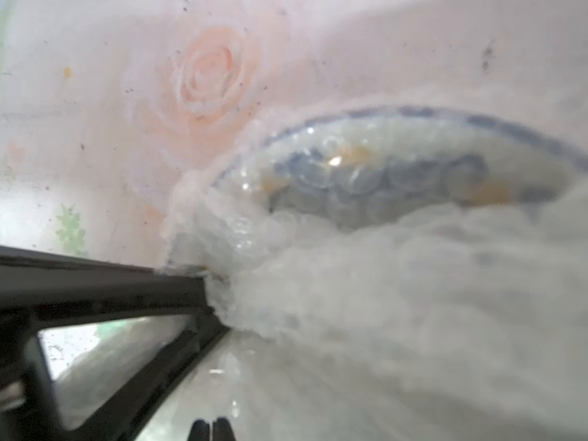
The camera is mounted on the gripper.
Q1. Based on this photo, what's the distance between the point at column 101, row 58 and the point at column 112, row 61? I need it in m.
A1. 0.007 m.

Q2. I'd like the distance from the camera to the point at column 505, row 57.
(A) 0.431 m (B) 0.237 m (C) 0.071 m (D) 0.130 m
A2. D

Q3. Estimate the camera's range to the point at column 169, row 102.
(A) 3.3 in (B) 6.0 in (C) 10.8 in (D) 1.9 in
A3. B

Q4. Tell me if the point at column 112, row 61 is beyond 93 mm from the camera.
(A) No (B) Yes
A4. B

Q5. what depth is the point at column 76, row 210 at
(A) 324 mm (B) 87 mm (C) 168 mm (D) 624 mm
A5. C

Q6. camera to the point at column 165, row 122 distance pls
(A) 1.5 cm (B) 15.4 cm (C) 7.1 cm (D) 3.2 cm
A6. B

